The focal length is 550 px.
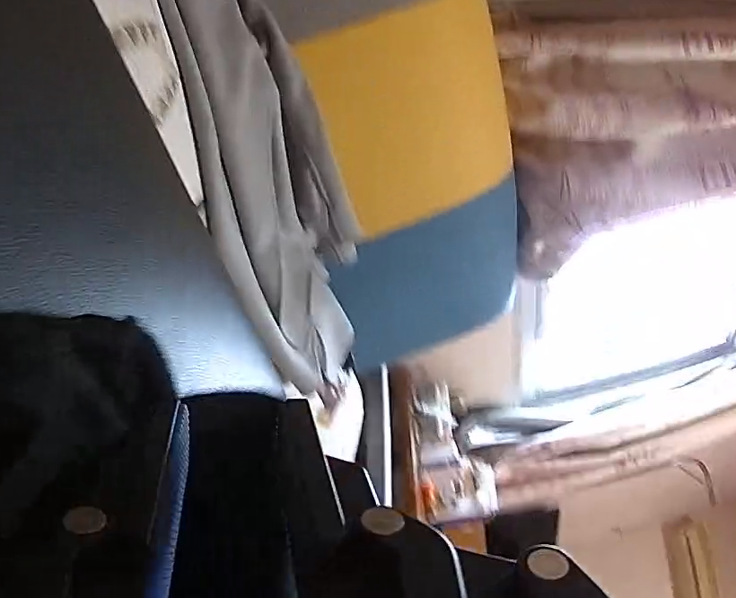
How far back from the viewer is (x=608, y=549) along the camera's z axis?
3.08m

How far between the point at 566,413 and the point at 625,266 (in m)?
0.63

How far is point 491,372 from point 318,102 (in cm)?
125.3

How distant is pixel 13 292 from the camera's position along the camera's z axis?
147 mm

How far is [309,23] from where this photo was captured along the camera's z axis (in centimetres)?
71.7

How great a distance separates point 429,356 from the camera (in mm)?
1676

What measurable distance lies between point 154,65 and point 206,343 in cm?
31.9

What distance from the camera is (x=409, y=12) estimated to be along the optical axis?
75.8cm

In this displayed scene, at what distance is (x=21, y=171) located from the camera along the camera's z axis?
158 millimetres

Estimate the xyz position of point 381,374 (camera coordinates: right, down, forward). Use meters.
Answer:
(0.033, 0.173, 1.265)

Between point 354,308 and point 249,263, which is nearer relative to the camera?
point 249,263

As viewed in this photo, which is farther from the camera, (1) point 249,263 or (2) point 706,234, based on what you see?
(2) point 706,234

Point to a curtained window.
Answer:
(693, 269)

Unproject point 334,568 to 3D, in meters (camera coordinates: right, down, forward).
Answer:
(-0.003, 0.041, 0.078)

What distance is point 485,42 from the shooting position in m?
0.87

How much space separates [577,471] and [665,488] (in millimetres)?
1283

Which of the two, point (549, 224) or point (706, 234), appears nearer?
point (549, 224)

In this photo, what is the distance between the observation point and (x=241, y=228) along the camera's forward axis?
2.073ft
